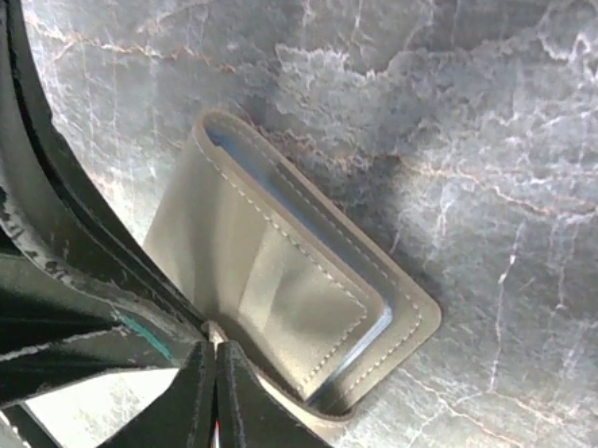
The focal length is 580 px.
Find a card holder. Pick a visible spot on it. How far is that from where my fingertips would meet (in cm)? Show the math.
Where the fingertips would meet: pixel (218, 352), depth ≈ 14.9 cm
Card holder: pixel (282, 273), depth ≈ 14.4 cm
Forward = object depth - fingertip depth = 14.4 - 14.9 = -0.5 cm
Right of the fingertips ≈ 1.6 cm
Down from the fingertips ≈ -2.0 cm
Total distance = √(forward² + right² + down²) = √((-0.5)² + 1.6² + (-2.0)²) = 2.6 cm
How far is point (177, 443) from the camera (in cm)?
8.2
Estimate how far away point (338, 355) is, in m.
0.145
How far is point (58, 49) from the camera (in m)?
0.202
